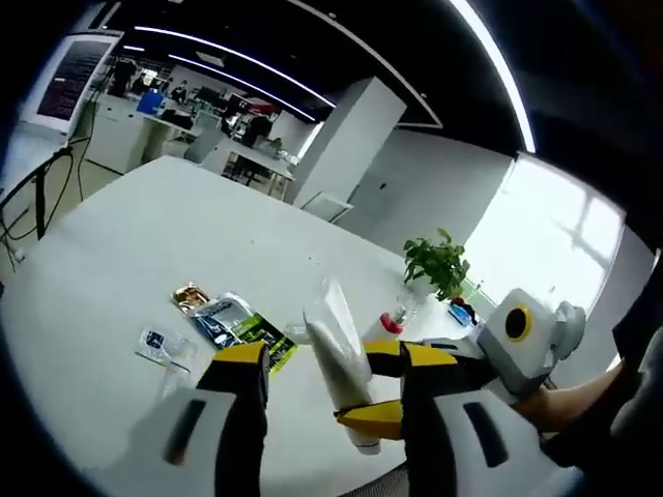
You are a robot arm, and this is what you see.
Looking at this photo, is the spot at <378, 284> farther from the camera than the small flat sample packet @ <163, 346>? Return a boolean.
true
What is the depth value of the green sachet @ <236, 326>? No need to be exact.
31 centimetres
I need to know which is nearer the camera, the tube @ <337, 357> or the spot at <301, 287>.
the tube @ <337, 357>
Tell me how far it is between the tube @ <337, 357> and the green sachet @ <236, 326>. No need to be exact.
27 centimetres
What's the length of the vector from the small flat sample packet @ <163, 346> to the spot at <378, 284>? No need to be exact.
79 centimetres
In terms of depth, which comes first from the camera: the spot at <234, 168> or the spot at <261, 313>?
the spot at <261, 313>
